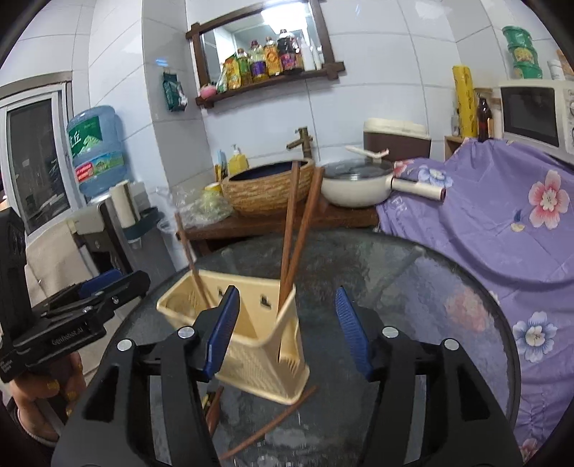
What's the range from the camera to the surface at (x=461, y=279) (cm)?
32.5

What's the range from the camera to the surface at (x=277, y=347) (cm)?
16.5

What's the range from the camera to the surface at (x=202, y=360) (cm)?
6.1

What's the range from the camera to the surface at (x=272, y=62) (cm)?
79.5

What's the range from the camera to the surface at (x=297, y=260) (cm)?
18.1

What's the range from the camera to the surface at (x=362, y=293) (cm)?
37.7

